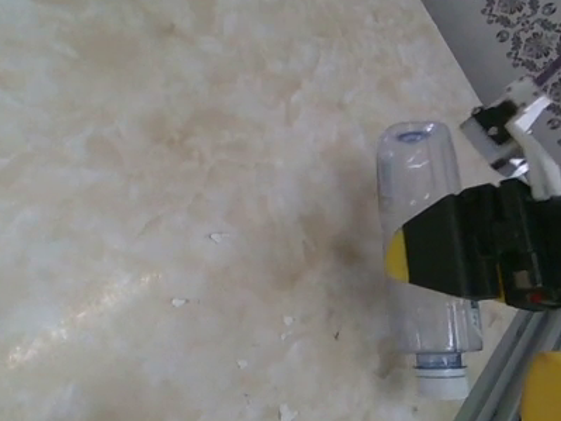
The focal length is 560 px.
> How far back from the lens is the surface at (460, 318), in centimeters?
36.2
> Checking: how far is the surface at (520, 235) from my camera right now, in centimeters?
30.4
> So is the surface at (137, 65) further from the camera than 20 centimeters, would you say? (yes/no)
yes
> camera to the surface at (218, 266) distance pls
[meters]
0.346
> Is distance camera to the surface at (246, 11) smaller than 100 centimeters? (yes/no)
yes
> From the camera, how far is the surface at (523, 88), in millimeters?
355
